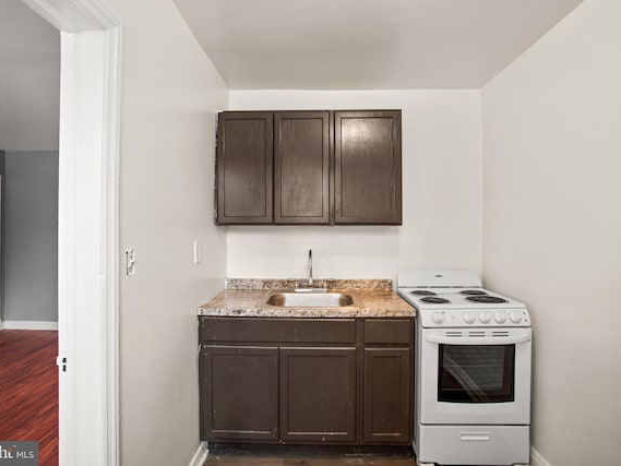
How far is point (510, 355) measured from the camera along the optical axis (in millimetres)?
1817

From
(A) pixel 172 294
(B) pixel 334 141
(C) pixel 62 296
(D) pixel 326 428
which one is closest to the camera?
(C) pixel 62 296

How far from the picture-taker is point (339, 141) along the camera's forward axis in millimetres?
2257

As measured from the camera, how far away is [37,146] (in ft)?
13.7

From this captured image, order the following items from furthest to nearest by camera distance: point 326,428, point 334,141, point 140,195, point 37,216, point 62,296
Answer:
point 37,216 > point 334,141 > point 326,428 > point 140,195 > point 62,296

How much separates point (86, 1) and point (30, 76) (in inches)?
74.4

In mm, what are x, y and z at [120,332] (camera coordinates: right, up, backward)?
(-687, -359, -1147)

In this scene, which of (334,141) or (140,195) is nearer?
(140,195)

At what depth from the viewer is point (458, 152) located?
8.40ft

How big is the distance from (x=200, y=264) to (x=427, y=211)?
1.78 m

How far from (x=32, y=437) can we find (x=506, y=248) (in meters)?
3.46

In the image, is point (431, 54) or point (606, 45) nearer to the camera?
point (606, 45)

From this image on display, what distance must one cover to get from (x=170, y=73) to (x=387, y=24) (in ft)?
3.92

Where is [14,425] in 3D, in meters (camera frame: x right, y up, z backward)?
(-2.08, -1.35, -2.23)

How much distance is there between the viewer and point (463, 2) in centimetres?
158

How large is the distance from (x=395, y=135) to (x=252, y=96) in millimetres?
1210

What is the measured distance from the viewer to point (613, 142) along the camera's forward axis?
1.39 metres

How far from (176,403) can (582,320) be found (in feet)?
6.82

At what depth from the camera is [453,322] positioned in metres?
1.81

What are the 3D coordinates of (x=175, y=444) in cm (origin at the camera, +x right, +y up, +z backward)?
(-69, -108, -161)

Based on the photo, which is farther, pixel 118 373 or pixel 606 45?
pixel 606 45

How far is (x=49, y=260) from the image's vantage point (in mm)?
4362

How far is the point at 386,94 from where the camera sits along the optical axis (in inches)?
102
